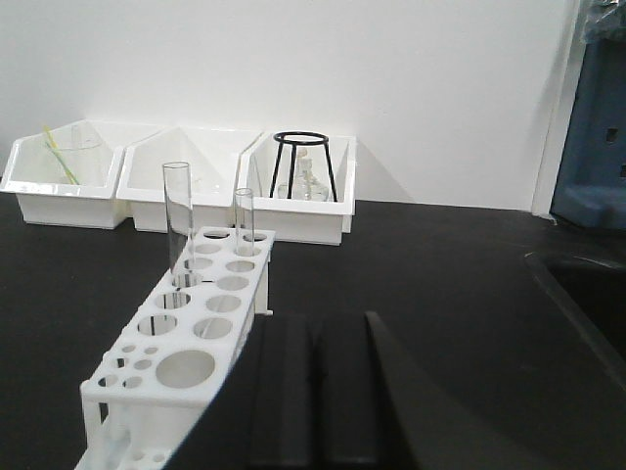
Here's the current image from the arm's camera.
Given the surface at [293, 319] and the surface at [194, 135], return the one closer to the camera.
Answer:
the surface at [293, 319]
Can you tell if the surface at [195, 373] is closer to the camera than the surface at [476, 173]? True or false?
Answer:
true
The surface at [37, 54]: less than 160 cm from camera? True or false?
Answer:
true
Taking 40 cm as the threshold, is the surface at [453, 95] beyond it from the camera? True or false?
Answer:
true
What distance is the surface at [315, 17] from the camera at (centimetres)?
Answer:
76.1 cm
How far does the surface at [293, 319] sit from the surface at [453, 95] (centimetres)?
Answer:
74.9 cm
